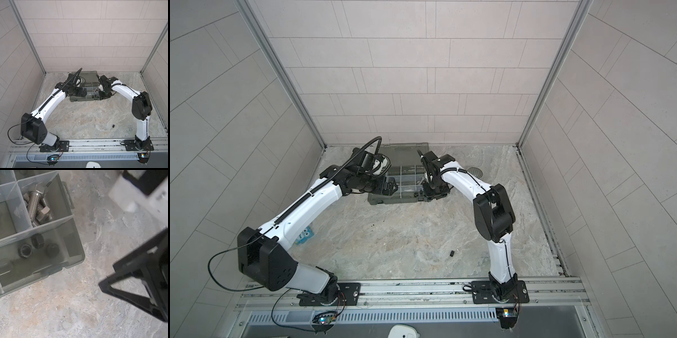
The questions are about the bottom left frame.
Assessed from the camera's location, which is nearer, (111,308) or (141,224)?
(111,308)

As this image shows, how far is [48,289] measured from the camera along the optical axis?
1.005 ft

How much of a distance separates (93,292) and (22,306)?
0.147 m

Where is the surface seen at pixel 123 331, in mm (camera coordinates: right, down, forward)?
(72, 147, 397)

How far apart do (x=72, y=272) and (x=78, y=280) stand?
0.019 metres

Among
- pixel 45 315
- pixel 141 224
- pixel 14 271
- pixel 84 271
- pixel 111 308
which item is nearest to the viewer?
pixel 14 271

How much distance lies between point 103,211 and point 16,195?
208mm

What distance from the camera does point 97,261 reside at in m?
0.383

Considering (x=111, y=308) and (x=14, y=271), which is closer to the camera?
(x=14, y=271)

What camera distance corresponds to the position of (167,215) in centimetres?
20.4

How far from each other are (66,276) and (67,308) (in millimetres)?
53

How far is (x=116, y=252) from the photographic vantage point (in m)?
0.418

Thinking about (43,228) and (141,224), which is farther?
(141,224)

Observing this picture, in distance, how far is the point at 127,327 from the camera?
1.333 feet

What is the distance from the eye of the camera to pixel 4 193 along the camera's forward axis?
0.249m

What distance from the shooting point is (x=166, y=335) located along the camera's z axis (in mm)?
474

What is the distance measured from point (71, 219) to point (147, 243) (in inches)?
4.33

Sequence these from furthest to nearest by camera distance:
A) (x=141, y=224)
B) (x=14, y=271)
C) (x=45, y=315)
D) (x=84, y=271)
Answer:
(x=141, y=224)
(x=84, y=271)
(x=45, y=315)
(x=14, y=271)

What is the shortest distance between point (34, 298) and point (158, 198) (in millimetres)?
200

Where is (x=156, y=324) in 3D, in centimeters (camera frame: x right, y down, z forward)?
(14.4, 14.6, 45.8)

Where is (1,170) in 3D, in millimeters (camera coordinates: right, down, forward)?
(-123, -122, 260)

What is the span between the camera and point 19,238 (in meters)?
0.262

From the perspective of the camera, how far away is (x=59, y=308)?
1.030ft
